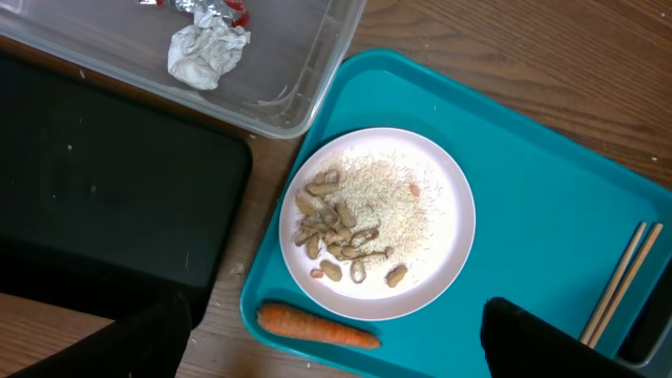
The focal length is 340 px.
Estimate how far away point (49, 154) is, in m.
0.293
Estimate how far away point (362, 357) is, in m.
0.361
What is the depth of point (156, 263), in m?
0.320
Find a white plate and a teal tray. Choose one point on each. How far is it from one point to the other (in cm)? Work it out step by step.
White plate: at (341, 297), depth ≈ 34.0 cm
Teal tray: at (563, 203), depth ≈ 35.7 cm
Difference in the image plane ≈ 25.2 cm
Depth difference = 35.7 − 34.0 = 1.7 cm
Total distance = √(difference in the image plane² + depth difference²) = √(25.2² + 1.7²) = 25.3 cm
